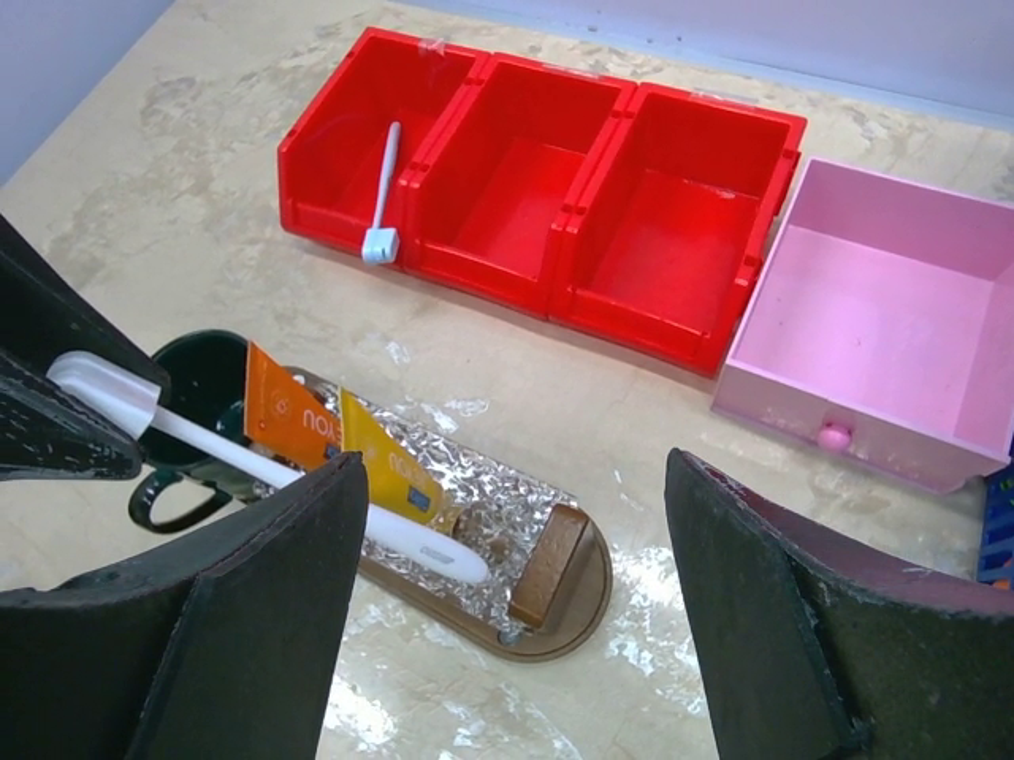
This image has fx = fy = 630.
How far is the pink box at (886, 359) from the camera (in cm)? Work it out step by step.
Physical size ≈ 18.1 cm
Opposite edges: (850, 456), (950, 192)
Size in the image = √((950 − 850)² + (456 − 192)²) = 282 px
Depth = focal length × physical size / size in the image = 630 × 18.1 / 282 = 40.4 cm
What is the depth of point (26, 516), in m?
0.47
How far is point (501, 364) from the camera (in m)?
0.46
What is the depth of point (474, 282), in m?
0.46
